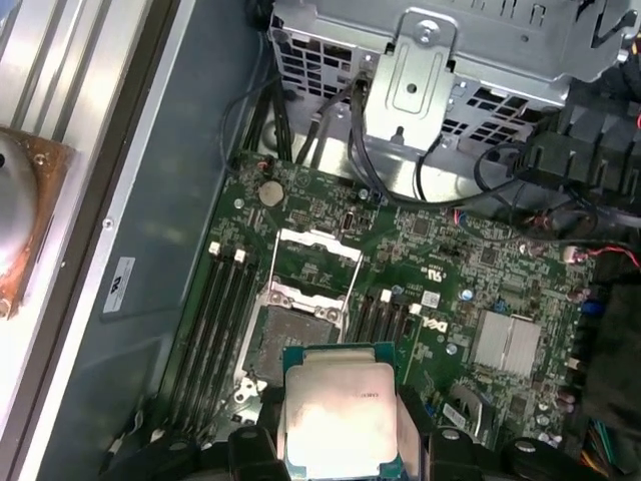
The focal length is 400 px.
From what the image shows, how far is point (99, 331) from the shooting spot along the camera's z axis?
0.200 metres

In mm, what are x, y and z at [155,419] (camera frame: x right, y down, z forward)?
(-126, 135, 305)

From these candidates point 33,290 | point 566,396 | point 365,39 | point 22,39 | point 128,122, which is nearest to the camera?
point 128,122

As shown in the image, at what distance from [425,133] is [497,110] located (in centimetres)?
7.3

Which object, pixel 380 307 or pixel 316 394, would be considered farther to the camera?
pixel 380 307

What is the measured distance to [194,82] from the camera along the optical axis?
0.216m

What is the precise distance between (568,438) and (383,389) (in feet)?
0.776

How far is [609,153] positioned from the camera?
0.809 ft

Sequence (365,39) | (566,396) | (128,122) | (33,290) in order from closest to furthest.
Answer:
(128,122)
(365,39)
(566,396)
(33,290)

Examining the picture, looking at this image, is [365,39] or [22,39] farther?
[22,39]

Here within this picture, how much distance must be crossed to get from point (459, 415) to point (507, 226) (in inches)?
5.99

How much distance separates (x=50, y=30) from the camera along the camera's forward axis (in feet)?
1.180

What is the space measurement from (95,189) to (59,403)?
9.1cm

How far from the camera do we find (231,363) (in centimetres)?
31.1

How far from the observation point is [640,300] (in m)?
0.262

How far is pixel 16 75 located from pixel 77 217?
0.289 metres

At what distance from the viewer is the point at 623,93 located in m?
0.244

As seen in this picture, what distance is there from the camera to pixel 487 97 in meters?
0.263

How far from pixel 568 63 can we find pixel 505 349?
19.8cm

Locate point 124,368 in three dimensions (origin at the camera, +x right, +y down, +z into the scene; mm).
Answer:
(-121, 77, 246)

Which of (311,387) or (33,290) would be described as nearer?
(311,387)

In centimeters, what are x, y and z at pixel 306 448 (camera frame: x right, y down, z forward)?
(-0.4, 7.7, 15.0)

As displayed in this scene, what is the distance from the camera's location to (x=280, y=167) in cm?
32.5
